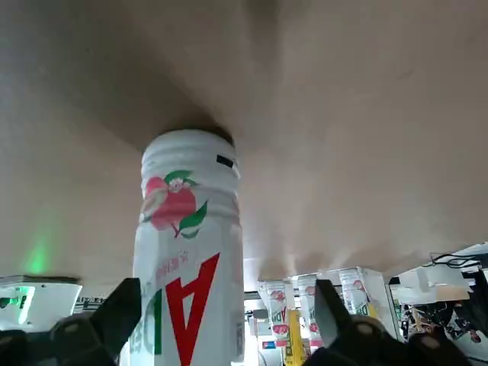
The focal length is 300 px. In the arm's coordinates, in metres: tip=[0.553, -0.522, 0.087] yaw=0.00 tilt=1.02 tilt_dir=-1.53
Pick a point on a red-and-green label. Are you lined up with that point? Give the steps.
Red-and-green label: at (187, 266)
Going straight down, the gripper lands at: (229, 283)
Error right in the image ~ -0.020 m
Error up in the image ~ 0.010 m
Image right, in the arm's axes = (cos(yaw), sin(yaw)) = (cos(0.00), sin(0.00)) = (1.000, 0.000)
Image up, in the arm's axes = (-sin(yaw), cos(yaw)) = (0.000, 1.000)
Move = error right * image right + error up * image up = -0.020 * (1.000, 0.000) + 0.010 * (0.000, 1.000) = (-0.020, 0.010) m
Target = tip + move = (0.553, -0.522) + (-0.020, 0.010) = (0.533, -0.512) m
Length of the move = sqrt((-0.020)**2 + 0.010**2) = 0.022 m
Lined up (within 0.02 m)? 0.022 >= 0.02, so no
